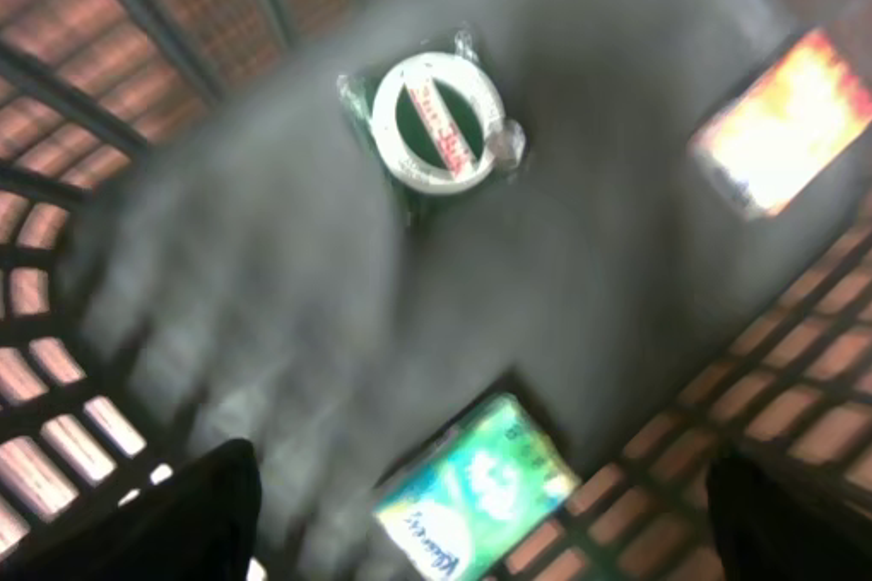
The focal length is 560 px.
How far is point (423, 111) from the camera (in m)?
0.234
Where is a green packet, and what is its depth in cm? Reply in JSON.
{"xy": [472, 498], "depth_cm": 23.0}
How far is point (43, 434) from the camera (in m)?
0.179
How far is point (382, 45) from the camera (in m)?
0.253
